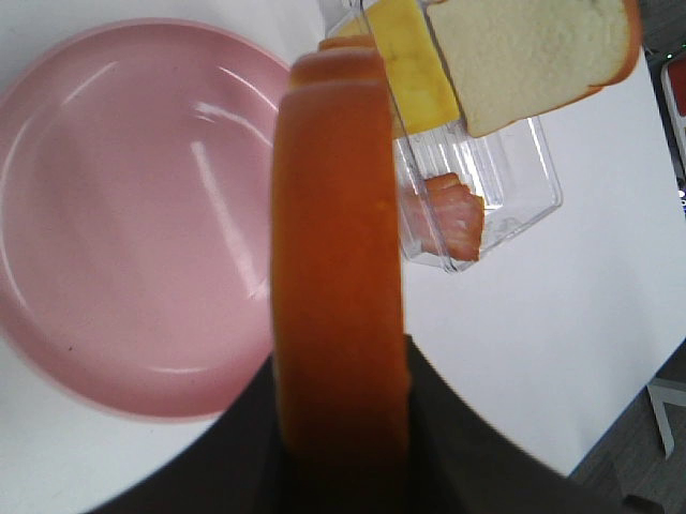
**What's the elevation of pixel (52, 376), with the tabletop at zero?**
26 millimetres

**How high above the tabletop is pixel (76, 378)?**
23 millimetres

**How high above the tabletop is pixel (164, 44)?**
16 millimetres

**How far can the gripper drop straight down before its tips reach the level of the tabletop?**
202 millimetres

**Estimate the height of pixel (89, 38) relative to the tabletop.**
25 millimetres

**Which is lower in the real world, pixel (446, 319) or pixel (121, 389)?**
pixel (446, 319)

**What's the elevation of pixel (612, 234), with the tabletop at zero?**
0 millimetres

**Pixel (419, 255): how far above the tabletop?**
18 millimetres

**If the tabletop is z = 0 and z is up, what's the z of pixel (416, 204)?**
41 millimetres

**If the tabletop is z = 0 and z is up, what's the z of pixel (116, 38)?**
21 millimetres

